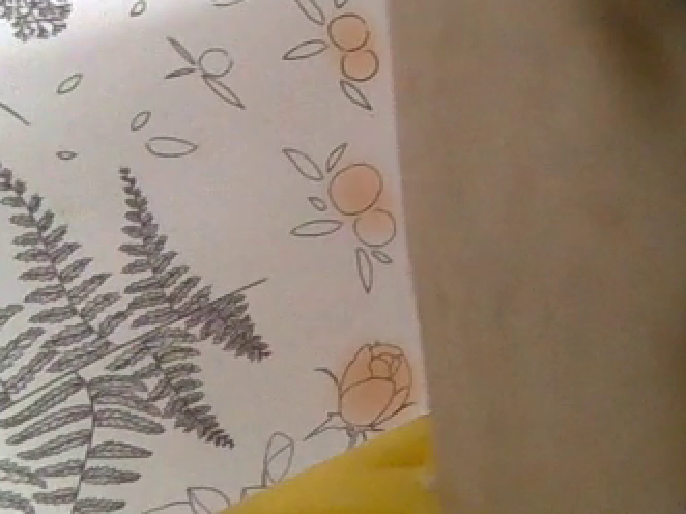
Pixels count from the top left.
Input: Range to the spot at column 30, row 488?
(A) 171 millimeters (B) 86 millimeters
Output: A
Input: What's the as-the-crow-flies distance from the spot at column 282, row 253 to the spot at column 30, row 488?
(A) 65 millimeters (B) 44 millimeters
Output: A
Input: If I'm looking through this camera, how far away is the spot at column 199, row 268?
(A) 179 millimeters (B) 90 millimeters
Output: A
